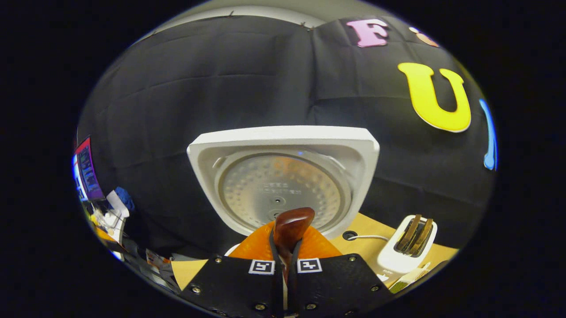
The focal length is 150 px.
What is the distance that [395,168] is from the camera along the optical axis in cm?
42.7

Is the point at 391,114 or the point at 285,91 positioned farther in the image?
the point at 285,91

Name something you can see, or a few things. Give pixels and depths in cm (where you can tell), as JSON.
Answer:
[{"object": "counter", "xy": [366, 240], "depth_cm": 34.7}, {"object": "white chopstick holder", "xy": [407, 251]}, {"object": "wooden spoon", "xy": [289, 229], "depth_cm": 9.2}]

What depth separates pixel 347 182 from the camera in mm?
149

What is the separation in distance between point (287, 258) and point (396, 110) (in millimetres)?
598

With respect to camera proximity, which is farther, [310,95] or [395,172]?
[310,95]

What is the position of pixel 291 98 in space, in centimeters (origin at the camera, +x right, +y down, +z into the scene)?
(3.6, -35.4, 63.3)

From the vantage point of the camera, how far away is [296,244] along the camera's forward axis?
0.097 m

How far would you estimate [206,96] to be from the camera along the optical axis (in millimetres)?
568

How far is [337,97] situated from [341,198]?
21.96 inches

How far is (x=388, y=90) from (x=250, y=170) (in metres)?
0.598

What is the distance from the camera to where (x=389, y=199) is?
45.8 centimetres

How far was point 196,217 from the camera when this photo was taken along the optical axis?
682mm

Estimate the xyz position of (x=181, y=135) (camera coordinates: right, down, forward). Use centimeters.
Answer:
(-51.8, -15.0, 57.3)

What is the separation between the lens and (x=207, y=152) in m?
0.138

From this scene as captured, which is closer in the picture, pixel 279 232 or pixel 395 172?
pixel 279 232

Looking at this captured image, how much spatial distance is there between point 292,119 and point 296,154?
582 mm

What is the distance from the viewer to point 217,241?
706mm
